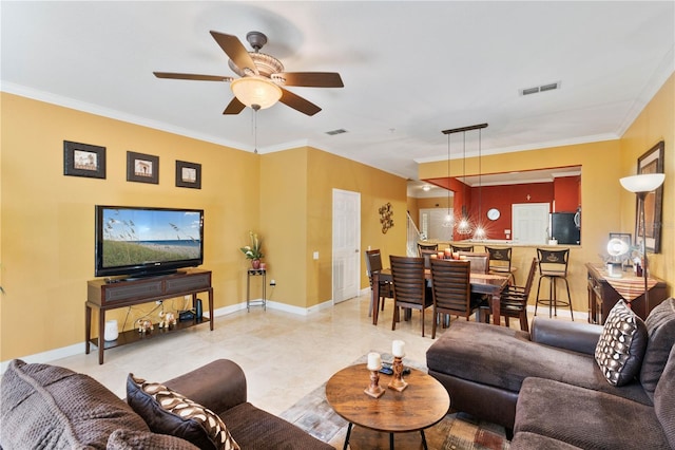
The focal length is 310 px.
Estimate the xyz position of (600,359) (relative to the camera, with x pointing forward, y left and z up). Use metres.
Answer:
(2.03, -1.72, -0.88)

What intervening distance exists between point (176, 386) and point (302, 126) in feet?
11.4

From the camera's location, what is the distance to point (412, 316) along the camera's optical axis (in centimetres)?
488

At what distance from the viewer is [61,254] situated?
11.1 feet

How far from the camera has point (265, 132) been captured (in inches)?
181

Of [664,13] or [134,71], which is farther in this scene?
[134,71]

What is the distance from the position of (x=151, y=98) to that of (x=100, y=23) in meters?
1.27

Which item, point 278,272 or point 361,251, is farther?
point 361,251

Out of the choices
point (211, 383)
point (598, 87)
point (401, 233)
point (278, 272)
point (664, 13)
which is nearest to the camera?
point (211, 383)

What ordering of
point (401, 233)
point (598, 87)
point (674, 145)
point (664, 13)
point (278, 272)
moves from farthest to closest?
point (401, 233), point (278, 272), point (598, 87), point (674, 145), point (664, 13)

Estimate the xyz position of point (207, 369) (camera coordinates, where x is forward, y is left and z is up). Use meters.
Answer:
(1.80, 0.75, -0.83)

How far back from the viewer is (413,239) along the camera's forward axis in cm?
993

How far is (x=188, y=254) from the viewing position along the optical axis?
4.16m

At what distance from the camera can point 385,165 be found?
22.3 feet

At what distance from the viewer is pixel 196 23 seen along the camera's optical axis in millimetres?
2158

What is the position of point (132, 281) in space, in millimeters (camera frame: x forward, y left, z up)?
(3426, 2258, -621)

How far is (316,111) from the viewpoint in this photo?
2.81 meters

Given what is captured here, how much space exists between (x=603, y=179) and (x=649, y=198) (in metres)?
1.62

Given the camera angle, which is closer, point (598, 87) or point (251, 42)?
point (251, 42)

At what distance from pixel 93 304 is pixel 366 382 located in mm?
3127

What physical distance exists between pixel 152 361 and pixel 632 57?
17.1ft

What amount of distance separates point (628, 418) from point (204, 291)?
409 centimetres

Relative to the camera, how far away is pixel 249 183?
5398 millimetres
